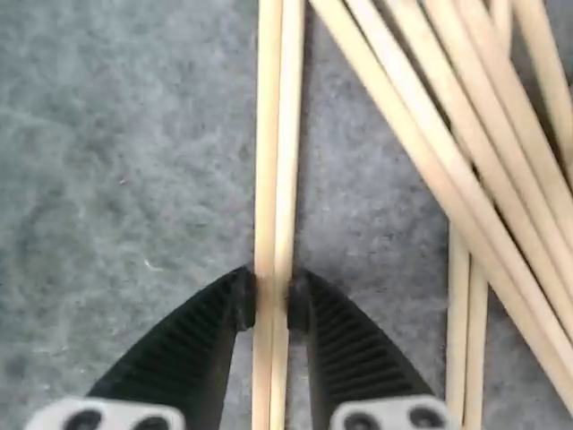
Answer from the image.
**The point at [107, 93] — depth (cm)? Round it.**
10 centimetres

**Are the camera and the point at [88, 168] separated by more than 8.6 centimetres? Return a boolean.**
true

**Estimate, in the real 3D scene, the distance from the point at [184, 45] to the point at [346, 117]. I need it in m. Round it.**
0.05 metres

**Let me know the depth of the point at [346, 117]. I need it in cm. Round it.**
11 centimetres

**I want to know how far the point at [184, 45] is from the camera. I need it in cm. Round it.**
10 centimetres

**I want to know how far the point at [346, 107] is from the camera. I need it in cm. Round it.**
11 centimetres

